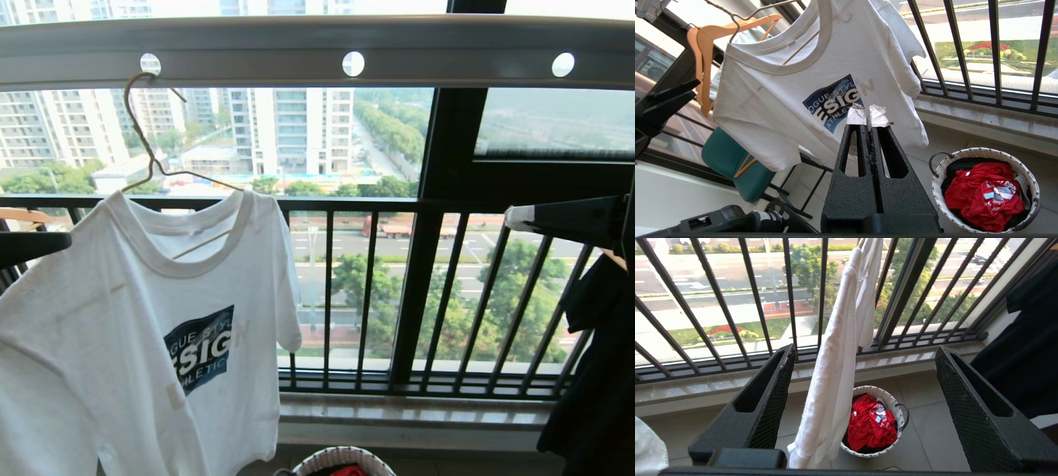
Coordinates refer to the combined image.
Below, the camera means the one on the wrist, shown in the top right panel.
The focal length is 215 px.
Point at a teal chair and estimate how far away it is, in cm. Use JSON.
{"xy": [734, 165], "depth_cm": 135.5}
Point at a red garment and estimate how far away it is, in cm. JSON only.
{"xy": [985, 199], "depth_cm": 82.8}
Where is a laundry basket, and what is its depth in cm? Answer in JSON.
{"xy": [1029, 174], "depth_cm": 80.5}
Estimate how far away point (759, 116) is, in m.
0.504
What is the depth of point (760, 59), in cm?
43.3
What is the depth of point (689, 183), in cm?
133.7
